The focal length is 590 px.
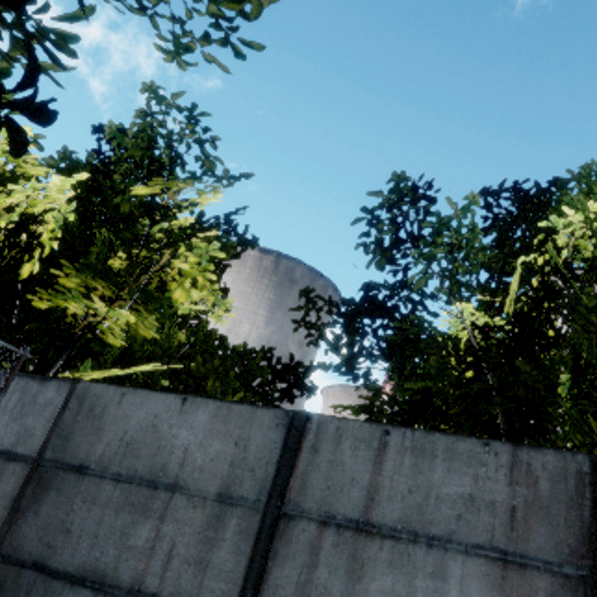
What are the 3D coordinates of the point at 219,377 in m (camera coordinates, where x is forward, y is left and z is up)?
(13.46, 1.55, -1.71)

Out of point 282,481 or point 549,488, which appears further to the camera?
point 282,481

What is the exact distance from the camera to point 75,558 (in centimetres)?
630

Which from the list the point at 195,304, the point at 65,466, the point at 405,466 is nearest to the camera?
the point at 405,466

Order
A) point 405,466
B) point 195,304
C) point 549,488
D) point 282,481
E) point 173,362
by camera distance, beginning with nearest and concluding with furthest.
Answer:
point 549,488 → point 405,466 → point 282,481 → point 173,362 → point 195,304

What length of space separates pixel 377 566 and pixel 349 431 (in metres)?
1.22

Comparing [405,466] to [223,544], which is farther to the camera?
[223,544]

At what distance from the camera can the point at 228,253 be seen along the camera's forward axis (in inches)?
505

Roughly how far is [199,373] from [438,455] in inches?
312

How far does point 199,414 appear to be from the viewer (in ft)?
21.3

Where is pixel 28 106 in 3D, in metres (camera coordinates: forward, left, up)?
(2.61, 1.03, 0.76)

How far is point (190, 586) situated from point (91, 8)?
15.5 feet

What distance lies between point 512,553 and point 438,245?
5236 mm

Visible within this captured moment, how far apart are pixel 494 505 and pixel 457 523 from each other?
35cm

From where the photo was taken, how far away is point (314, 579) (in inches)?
207

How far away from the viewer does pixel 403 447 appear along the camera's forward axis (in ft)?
17.8

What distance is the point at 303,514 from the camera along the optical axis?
5.55 meters

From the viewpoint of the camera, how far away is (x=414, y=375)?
11.3 m

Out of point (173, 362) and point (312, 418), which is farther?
point (173, 362)

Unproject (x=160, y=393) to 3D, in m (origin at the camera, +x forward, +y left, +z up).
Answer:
(6.80, 1.39, -1.03)

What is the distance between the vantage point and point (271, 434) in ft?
19.8

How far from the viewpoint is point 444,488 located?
16.8 ft

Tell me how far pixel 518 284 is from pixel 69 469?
7.94 metres
